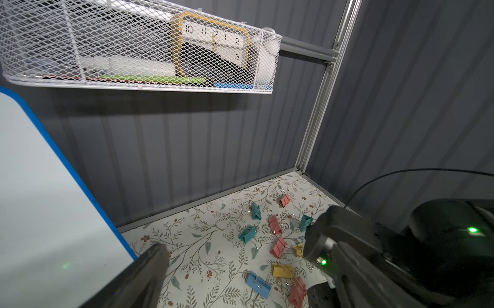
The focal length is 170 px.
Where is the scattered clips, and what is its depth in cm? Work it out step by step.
Position in the image: (278, 247)
Edges: (274, 256), (283, 239)
Span in the image = sqrt((283 - 274)^2 + (256 - 239)^2) = 19 px
Physical span: about 4.8 cm
Depth = focal length * physical span / span in the image = 170 * 4.8 / 19 = 42.9 cm
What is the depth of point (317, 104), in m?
0.720
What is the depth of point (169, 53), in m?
0.289
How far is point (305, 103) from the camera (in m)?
0.684
